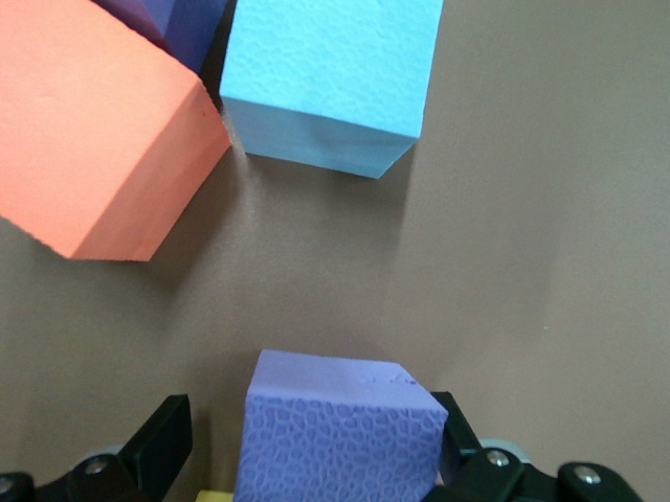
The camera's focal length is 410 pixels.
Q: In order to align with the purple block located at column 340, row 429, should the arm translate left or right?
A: right
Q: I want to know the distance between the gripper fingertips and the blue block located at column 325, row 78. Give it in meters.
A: about 0.120m
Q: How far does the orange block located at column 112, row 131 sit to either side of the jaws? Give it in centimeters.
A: 5.1cm to the left
